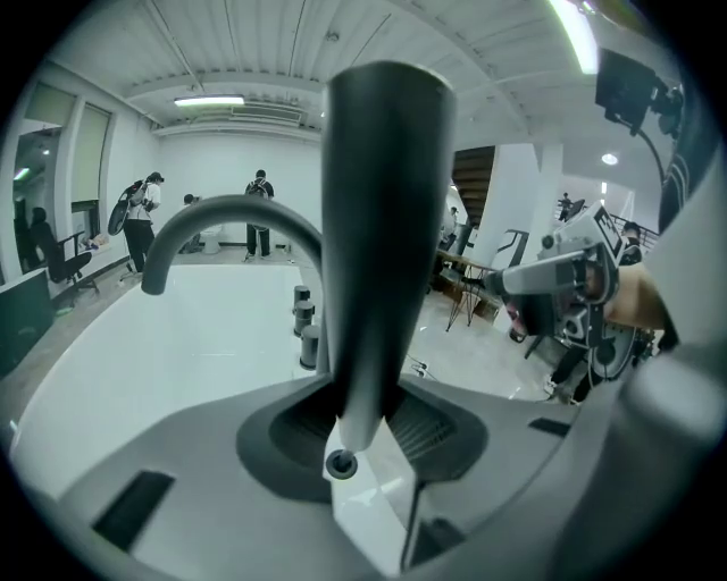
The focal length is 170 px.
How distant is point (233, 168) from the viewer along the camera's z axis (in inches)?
96.54

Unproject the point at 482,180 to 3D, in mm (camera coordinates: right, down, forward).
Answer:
(2377, -2154, 2625)

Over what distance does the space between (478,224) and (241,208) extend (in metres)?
4.89

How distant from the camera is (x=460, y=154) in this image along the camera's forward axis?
8.224 ft

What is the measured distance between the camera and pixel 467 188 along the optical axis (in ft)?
10.10

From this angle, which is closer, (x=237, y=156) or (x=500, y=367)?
(x=500, y=367)

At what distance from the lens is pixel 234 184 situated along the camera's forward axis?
8.534 feet

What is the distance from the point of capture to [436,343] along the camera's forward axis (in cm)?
142.8

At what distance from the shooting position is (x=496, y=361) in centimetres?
129.4

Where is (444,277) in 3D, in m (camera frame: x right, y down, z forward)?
(1.361, -0.204, 2.637)

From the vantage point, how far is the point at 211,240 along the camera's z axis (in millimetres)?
2445

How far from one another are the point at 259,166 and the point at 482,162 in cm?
422.6

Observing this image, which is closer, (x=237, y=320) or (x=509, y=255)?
(x=237, y=320)

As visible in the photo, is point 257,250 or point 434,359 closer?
point 434,359

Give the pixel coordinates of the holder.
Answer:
(340, 463)

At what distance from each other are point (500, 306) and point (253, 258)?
3.85 metres

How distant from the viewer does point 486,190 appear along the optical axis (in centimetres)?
269.9

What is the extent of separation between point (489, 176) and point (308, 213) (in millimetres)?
3740
